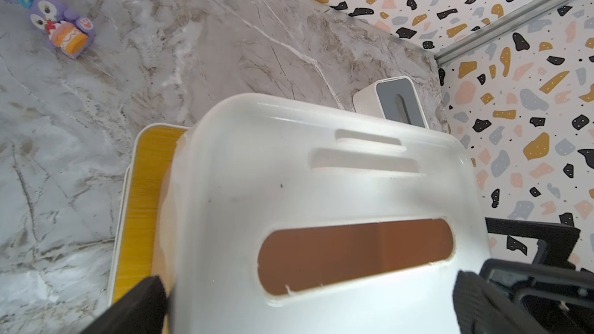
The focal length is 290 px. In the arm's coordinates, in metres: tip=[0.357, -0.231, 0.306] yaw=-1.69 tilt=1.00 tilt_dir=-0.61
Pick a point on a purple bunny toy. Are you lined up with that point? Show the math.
Purple bunny toy: pixel (47, 12)
Where the gripper would land if lowered straight down: (155, 258)
Gap right in the picture ~ -0.143 m
Gap up in the picture ~ 0.223 m
Picture right, in the arm's axes = (cos(yaw), sin(yaw)) = (cos(-1.69), sin(-1.69)) = (-0.119, -0.993)
Picture up, in the arm's axes = (-sin(yaw), cos(yaw)) = (0.993, -0.119)
Move = gap right * picture right + gap up * picture up = -0.143 * (-0.119, -0.993) + 0.223 * (0.993, -0.119) = (0.238, 0.115) m
New position = tip + move = (0.357, -0.231) + (0.238, 0.115) = (0.595, -0.116) m
Distance to move = sqrt(0.238**2 + 0.115**2) = 0.264 m
Lined up (within 0.02 m)? 0.264 >= 0.02, so no
